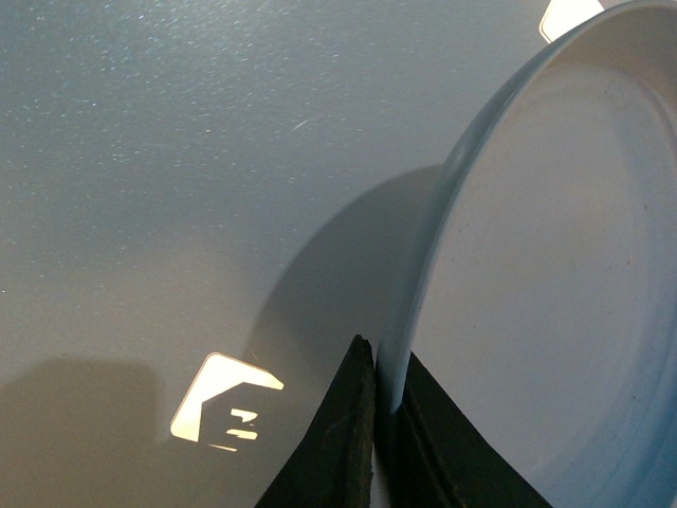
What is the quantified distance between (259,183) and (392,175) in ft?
0.171

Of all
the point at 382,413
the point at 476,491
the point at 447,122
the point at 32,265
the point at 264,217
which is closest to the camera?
the point at 476,491

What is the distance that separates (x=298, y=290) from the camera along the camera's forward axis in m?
0.154

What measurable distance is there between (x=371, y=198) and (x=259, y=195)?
4.3 cm

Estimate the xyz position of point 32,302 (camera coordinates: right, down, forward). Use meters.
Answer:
(-0.089, 0.012, 0.121)

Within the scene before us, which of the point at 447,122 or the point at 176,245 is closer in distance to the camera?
the point at 176,245

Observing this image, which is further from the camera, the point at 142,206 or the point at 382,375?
the point at 142,206

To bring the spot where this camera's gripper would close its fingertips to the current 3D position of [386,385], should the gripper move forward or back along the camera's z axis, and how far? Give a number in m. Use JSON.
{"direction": "back", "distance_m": 0.020}

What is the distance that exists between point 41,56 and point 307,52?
80 millimetres

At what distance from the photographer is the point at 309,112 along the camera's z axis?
5.89 inches

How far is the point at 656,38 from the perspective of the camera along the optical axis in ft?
0.401

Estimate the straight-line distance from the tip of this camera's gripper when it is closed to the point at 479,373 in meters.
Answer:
0.050

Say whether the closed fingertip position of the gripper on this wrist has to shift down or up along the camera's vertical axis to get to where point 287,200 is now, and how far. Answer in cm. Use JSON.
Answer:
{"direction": "up", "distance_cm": 4.2}

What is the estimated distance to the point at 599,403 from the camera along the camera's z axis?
6.89 inches

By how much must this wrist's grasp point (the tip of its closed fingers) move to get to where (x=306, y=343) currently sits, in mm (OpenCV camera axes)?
(-21, 10, 57)

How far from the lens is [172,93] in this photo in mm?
132

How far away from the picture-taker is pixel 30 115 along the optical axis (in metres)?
0.117

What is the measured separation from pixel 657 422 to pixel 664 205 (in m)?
0.097

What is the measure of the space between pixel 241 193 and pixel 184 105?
3.2 centimetres

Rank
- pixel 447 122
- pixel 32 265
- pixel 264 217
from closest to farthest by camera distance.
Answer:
1. pixel 32 265
2. pixel 264 217
3. pixel 447 122

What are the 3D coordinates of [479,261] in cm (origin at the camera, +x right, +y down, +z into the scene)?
(4.2, 0.1, 12.5)

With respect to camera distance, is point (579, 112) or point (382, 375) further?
point (579, 112)

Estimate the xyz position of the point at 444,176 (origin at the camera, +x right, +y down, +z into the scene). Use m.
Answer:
(0.021, -0.017, 0.084)

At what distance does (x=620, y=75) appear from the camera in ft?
0.446

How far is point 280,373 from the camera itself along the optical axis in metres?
0.157

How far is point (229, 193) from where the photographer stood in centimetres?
14.2

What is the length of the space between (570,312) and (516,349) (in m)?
0.031
